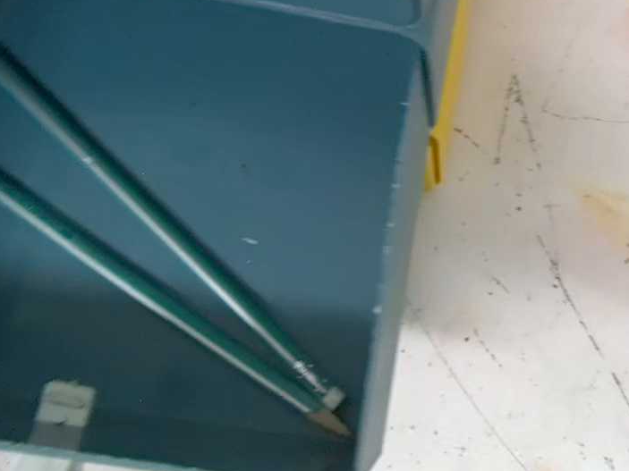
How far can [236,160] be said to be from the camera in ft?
0.819

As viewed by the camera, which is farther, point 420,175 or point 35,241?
point 35,241

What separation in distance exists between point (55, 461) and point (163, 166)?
9.8 centimetres

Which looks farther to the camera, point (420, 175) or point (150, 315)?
point (150, 315)

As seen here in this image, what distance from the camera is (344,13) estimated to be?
16.5 centimetres

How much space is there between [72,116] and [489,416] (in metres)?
0.212

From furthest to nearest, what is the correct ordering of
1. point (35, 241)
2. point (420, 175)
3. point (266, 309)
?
point (35, 241) → point (266, 309) → point (420, 175)

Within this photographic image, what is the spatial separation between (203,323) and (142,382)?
0.027 m

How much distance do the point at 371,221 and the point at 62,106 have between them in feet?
0.420

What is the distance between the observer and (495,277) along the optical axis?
0.295 m

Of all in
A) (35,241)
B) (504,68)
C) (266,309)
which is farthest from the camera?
(504,68)

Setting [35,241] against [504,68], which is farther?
[504,68]

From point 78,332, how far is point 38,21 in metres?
0.118

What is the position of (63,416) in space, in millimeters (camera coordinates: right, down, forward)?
(-67, 48, 212)

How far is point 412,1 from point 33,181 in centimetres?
17.5

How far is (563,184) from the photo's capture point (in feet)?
0.970

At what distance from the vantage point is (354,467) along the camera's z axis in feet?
0.539

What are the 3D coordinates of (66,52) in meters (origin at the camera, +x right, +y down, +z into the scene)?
(-0.092, -0.069, 0.273)

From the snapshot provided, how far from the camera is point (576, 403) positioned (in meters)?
0.274

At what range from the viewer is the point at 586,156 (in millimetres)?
295

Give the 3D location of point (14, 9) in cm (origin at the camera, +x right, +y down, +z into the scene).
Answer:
(-11.3, -8.6, 28.1)

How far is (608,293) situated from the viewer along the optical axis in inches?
11.00

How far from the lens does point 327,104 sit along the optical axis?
0.800 ft
